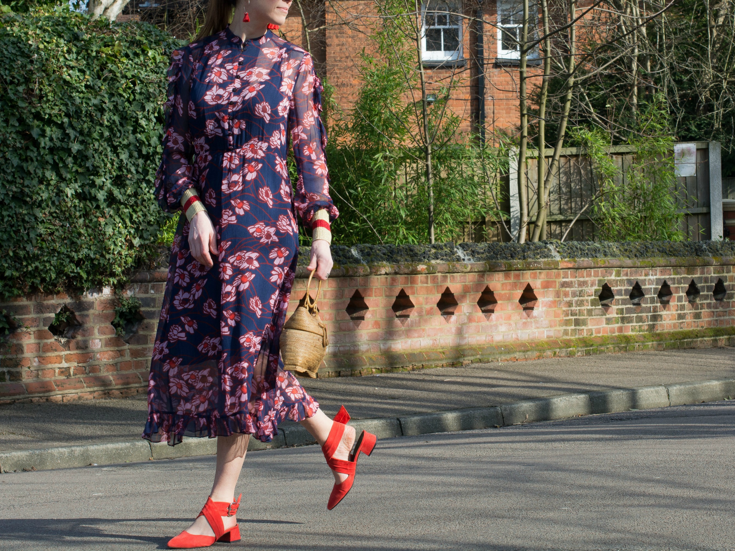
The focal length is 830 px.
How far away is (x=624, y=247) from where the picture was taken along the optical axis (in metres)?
11.3

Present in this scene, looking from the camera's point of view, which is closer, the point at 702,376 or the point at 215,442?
the point at 215,442

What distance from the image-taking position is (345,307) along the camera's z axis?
9081 mm

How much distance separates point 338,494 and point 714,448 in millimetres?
2978

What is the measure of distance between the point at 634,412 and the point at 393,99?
621 cm

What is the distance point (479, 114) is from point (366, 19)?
3.88m

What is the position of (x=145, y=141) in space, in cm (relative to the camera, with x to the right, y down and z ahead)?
(-205, -123, 764)

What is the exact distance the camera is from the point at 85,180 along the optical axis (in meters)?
7.40

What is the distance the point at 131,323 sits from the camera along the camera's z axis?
26.1 ft

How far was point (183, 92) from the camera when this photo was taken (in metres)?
3.30

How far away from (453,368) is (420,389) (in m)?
1.45

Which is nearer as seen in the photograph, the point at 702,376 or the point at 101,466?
the point at 101,466

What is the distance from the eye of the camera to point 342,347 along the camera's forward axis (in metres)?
9.02

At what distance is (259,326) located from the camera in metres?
3.21

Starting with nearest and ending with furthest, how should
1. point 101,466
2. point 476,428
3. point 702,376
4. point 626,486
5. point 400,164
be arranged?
point 626,486 < point 101,466 < point 476,428 < point 702,376 < point 400,164

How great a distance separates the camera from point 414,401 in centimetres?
746

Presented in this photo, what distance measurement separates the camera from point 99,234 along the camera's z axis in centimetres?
751

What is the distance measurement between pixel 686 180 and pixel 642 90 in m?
5.08

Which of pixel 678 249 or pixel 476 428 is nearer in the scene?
pixel 476 428

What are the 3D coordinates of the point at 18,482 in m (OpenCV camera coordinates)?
(-2.17, 1.29, 5.18)

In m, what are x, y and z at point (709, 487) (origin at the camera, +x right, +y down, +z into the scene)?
(1.73, 1.07, 4.17)

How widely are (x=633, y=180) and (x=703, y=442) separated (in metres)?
7.92

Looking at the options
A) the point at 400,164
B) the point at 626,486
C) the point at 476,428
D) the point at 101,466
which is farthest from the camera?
the point at 400,164
